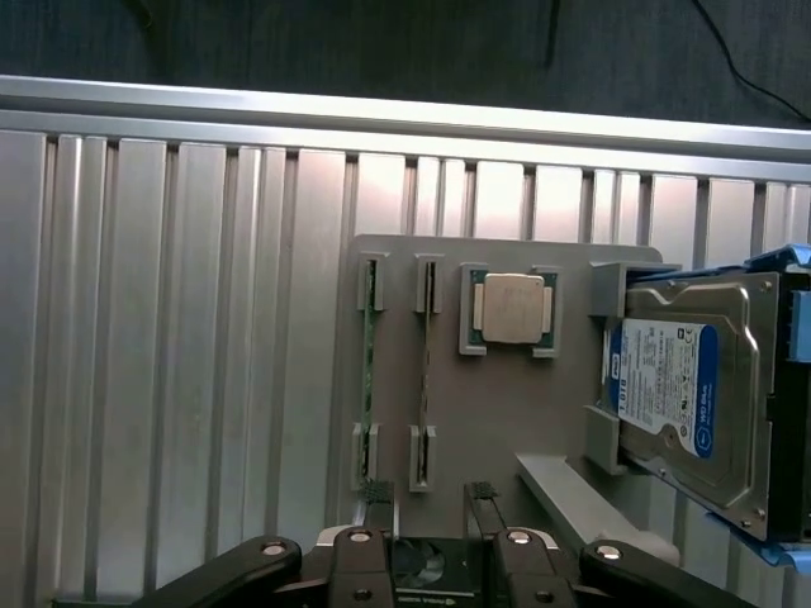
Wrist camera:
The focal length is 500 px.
1. Which one is more distant from the lens: the square silver processor at (511, 300) or the hard drive?
Options: the square silver processor | the hard drive
the square silver processor
2. Does the square silver processor at (511, 300) fit in 0.9 in of space side to side?
Options: Yes | No
No
3. How far apart, point to point, are the hard drive at (705, 386) and the square silver processor at (511, 300)?
Options: 3 in | 5 in
5 in
